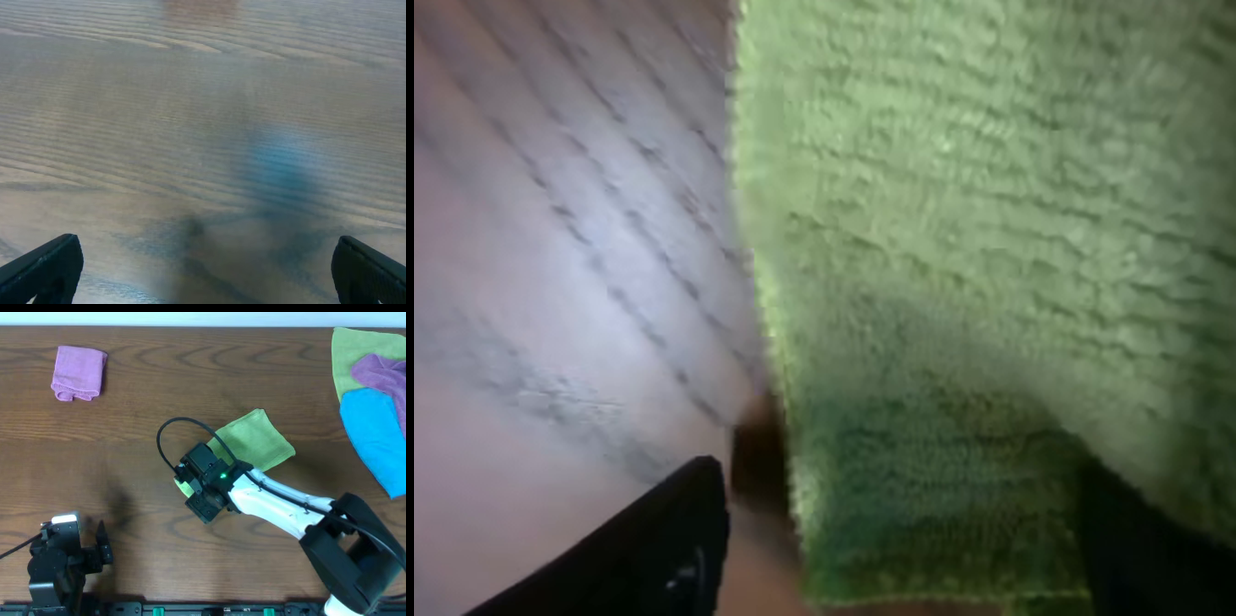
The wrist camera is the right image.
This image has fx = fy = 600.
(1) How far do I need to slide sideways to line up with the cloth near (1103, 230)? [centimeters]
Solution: My estimate is 2.7 cm to the right.
